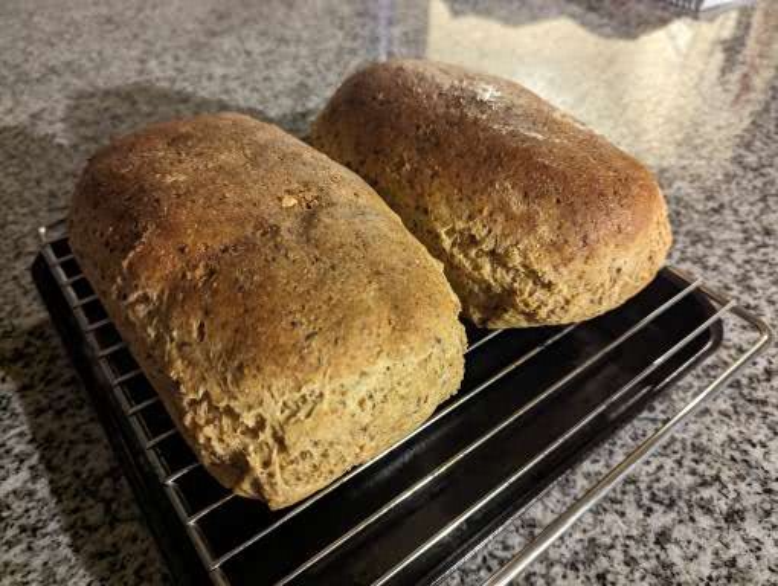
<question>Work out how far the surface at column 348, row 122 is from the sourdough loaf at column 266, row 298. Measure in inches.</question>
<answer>about 7.2 inches</answer>
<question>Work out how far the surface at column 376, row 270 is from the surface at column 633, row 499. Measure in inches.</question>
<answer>about 6.9 inches</answer>
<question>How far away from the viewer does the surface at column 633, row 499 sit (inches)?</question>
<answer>about 18.5 inches</answer>
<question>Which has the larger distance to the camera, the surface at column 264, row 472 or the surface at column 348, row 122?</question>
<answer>the surface at column 348, row 122</answer>
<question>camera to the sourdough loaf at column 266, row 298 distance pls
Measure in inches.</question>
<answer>about 16.4 inches</answer>
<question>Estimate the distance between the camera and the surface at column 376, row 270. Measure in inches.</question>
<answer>about 17.2 inches</answer>
